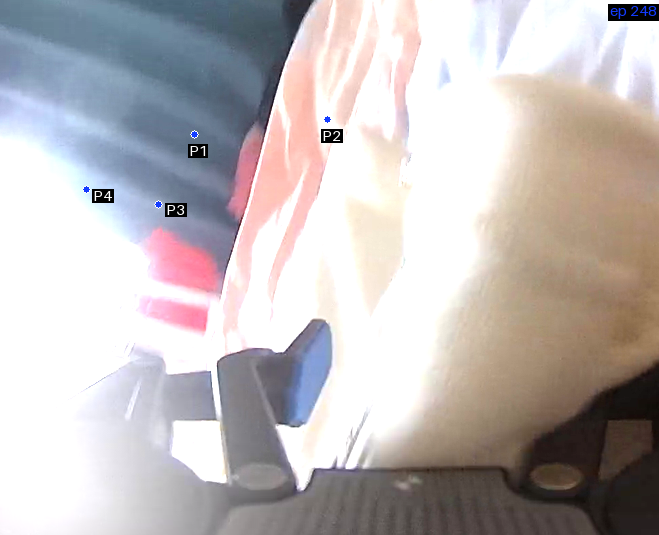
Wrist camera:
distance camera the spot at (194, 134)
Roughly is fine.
approx. 1.6m
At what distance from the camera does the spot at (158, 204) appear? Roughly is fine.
approx. 1.6m
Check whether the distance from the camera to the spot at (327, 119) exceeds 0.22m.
yes
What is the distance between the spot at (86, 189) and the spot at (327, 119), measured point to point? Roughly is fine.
approx. 1.4m
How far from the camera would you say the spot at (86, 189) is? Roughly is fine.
approx. 1.6m
